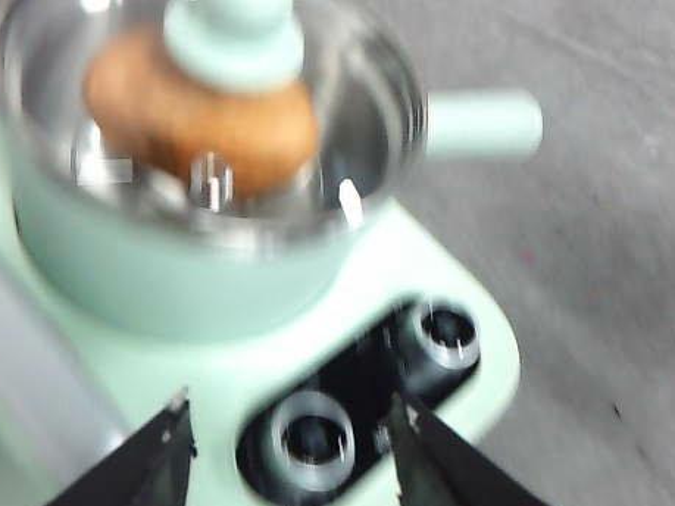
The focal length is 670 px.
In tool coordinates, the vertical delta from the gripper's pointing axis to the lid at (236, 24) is 6.6 cm up.
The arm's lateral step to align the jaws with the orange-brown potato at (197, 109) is 3.7 cm left.
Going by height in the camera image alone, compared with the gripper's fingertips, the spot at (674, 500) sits lower.
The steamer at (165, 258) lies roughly 10.9 cm from the fingertips.
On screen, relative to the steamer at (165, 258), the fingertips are lower.
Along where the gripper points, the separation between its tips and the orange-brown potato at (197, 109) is 14.8 cm.
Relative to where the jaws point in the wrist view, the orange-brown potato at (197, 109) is 3.6 cm up.
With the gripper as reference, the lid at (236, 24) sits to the left.
